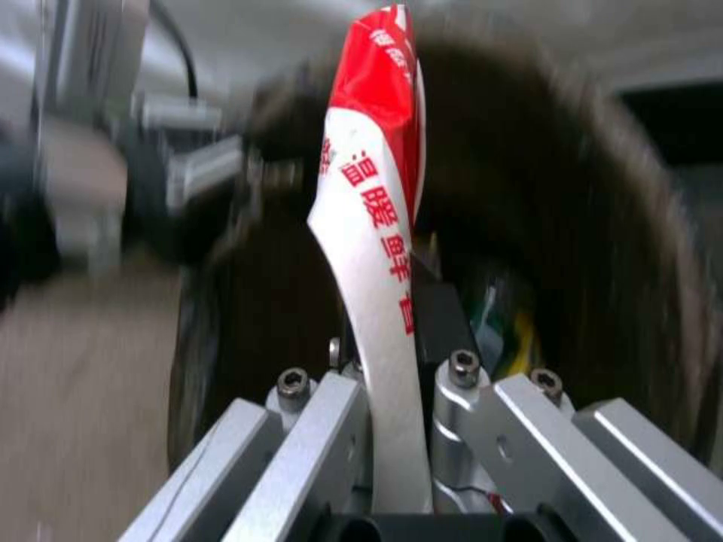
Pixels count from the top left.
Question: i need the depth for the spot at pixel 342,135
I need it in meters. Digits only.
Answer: 0.111

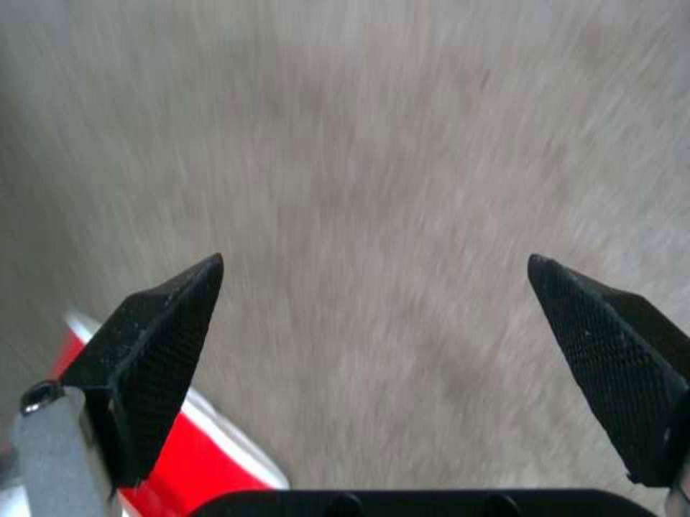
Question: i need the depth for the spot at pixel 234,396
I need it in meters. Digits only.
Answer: 0.224

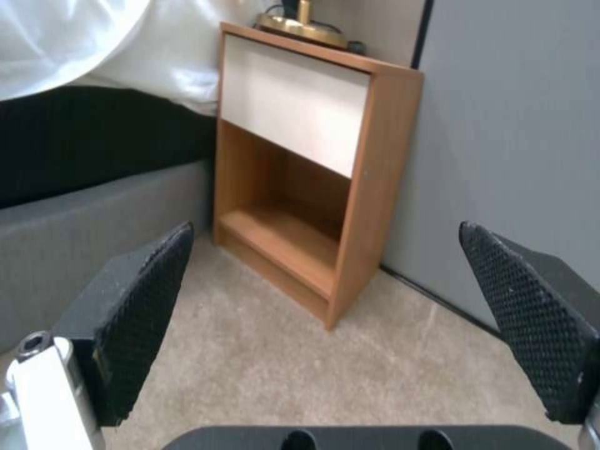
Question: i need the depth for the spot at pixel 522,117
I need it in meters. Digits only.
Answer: 0.556

